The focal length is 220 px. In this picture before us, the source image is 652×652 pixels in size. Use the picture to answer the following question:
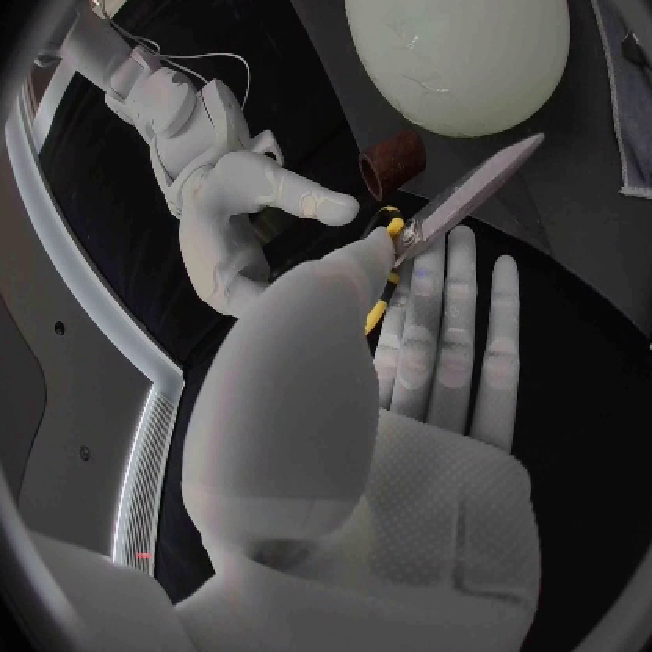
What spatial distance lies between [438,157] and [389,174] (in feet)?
0.296

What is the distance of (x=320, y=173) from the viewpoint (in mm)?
1092

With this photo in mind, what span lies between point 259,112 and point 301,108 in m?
0.228

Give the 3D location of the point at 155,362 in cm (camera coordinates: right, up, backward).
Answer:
(-131.8, -24.9, -136.5)

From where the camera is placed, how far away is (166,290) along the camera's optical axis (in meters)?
1.295

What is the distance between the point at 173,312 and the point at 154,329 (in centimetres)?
24.7

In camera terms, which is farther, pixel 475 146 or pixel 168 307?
pixel 168 307

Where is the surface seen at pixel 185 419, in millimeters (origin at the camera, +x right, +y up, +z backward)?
(-991, -536, -1289)

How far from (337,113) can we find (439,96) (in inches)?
46.75

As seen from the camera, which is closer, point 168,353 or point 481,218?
point 481,218

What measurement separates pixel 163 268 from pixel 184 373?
0.718 m

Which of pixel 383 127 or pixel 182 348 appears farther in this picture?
pixel 182 348

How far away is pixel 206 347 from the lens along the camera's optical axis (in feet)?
5.052

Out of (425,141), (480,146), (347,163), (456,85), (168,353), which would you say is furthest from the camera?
(168,353)

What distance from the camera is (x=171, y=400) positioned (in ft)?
4.583

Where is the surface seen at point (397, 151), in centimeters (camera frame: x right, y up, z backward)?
(12.2, 24.6, -31.0)

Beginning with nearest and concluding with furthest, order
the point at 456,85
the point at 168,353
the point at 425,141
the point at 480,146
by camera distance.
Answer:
the point at 456,85 → the point at 480,146 → the point at 425,141 → the point at 168,353

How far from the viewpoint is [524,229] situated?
0.182 metres

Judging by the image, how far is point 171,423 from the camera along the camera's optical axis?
1317 mm

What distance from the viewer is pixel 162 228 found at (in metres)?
1.107

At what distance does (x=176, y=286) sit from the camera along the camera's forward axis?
1301 millimetres

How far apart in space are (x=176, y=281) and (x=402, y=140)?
5.052 feet

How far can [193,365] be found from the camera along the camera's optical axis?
158.5cm
